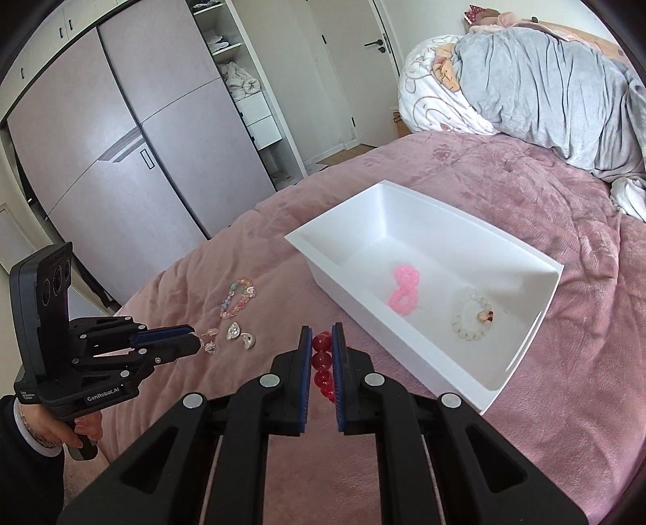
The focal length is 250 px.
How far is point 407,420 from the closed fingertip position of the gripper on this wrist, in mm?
75

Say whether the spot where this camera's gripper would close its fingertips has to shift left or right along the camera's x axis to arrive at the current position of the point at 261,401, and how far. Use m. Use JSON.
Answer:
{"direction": "left", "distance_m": 0.020}

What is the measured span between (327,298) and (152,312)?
1.267 feet

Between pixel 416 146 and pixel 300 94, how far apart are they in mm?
1862

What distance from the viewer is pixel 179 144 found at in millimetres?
1208

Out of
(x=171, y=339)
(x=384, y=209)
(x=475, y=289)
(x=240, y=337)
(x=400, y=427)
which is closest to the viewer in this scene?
(x=400, y=427)

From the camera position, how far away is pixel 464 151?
1.785 feet

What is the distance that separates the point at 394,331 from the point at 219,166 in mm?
1599

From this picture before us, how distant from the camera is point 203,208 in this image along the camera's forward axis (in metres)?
1.50

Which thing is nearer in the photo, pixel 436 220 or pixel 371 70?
pixel 436 220

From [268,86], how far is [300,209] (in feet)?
4.43

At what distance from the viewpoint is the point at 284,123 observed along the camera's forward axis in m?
1.47

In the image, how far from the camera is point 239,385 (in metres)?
0.29

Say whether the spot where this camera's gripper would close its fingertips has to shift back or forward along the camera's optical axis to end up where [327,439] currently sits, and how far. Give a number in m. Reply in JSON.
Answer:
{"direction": "forward", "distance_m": 0.088}

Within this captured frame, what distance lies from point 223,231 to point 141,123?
4.094 ft

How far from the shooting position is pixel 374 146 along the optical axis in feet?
7.21

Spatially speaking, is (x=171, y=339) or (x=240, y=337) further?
(x=240, y=337)

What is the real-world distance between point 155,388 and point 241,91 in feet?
5.58

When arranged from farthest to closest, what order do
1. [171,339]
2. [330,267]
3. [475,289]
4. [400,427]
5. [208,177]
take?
[208,177] > [475,289] > [330,267] > [171,339] > [400,427]

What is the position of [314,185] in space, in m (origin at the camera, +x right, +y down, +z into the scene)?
(-0.018, -0.190, 0.544)

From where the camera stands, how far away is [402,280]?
33.7cm

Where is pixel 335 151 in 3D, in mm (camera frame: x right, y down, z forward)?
(129, -1209, 2359)

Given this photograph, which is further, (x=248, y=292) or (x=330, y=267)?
(x=248, y=292)

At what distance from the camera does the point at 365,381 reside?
0.08 metres

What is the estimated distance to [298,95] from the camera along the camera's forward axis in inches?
73.84

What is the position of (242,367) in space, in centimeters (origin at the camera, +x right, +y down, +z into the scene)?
(-11.3, 13.8, 31.5)

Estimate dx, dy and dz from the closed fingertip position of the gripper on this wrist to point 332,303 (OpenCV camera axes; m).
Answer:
(0.012, 0.012, 0.213)
